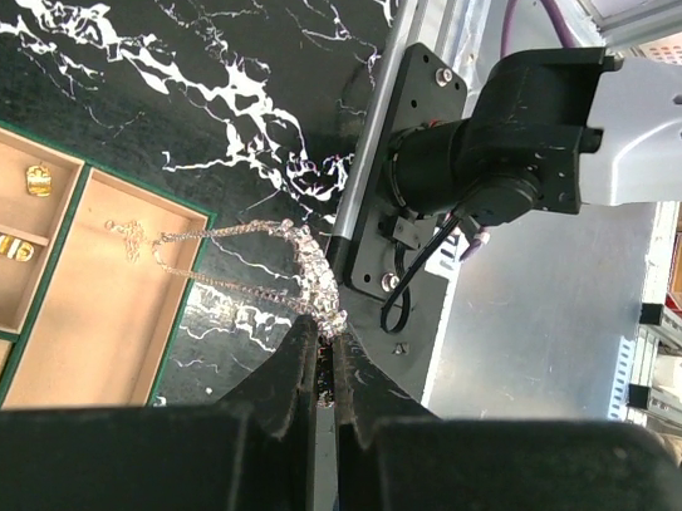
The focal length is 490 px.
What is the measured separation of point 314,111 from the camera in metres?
0.335

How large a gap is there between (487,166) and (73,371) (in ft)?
0.795

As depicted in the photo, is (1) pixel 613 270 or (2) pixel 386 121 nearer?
(2) pixel 386 121

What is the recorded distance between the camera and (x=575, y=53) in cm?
26.3

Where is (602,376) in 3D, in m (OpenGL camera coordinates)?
(0.317, -0.147, -0.591)

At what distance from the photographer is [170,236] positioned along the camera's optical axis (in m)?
0.268

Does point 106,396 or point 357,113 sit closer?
point 106,396

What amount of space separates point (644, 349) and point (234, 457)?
30.44 inches

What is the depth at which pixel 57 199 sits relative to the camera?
234 millimetres

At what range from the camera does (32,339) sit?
0.748 ft

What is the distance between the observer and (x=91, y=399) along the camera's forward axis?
0.244 m

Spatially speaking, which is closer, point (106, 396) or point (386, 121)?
point (106, 396)

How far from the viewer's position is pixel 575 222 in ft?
1.794

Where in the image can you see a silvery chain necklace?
(304, 254)

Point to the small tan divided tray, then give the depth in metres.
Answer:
[108, 325], 0.250 metres

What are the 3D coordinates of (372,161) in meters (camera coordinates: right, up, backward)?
(0.023, 0.069, -0.362)

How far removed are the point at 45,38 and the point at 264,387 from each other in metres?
0.237

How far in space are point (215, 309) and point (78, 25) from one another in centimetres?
16.6

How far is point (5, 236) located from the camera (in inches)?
8.55
